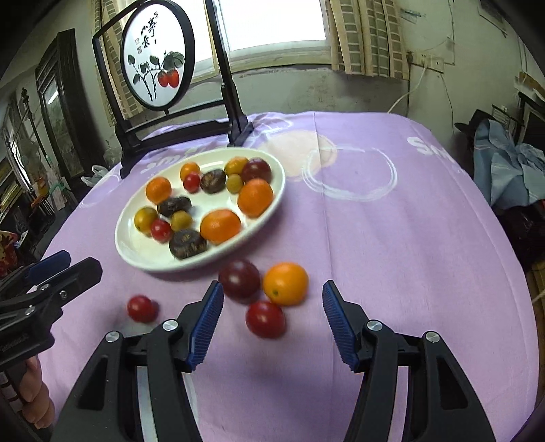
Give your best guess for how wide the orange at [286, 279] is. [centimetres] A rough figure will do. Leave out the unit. 4
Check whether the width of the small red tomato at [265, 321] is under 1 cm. No
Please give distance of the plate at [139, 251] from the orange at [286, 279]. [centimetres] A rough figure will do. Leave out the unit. 20
